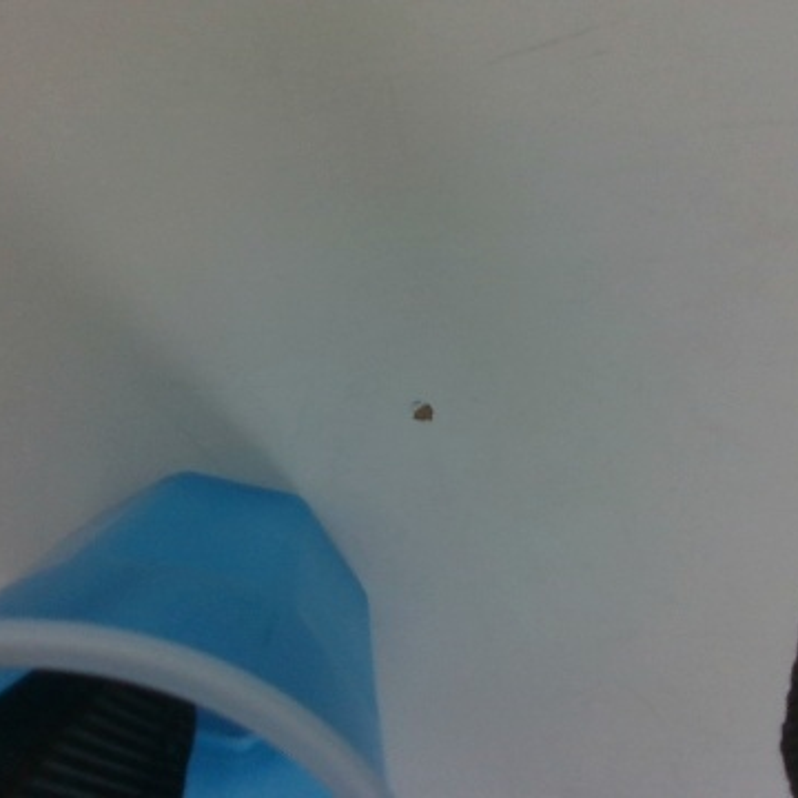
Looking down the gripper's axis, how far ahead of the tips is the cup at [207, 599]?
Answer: 25 mm
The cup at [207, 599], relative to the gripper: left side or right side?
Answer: left
